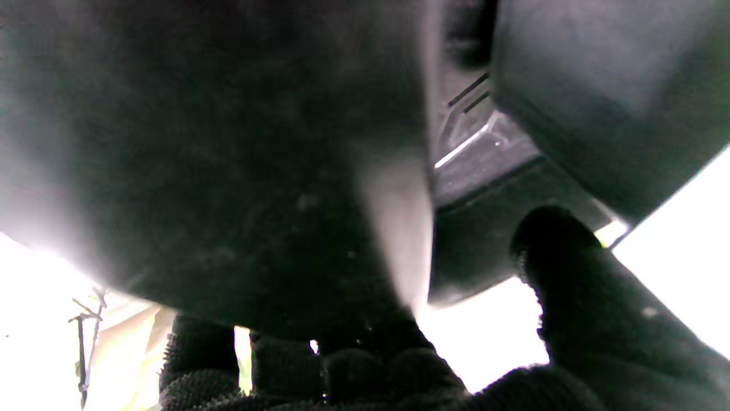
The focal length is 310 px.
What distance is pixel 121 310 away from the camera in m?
0.597

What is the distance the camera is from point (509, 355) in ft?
1.365

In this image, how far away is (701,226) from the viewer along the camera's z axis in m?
0.450

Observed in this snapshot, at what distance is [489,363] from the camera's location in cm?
41.6

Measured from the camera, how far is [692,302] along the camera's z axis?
1.331 ft

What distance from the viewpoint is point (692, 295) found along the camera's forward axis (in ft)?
1.344

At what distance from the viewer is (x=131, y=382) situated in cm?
54.4

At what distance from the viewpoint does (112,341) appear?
0.593m
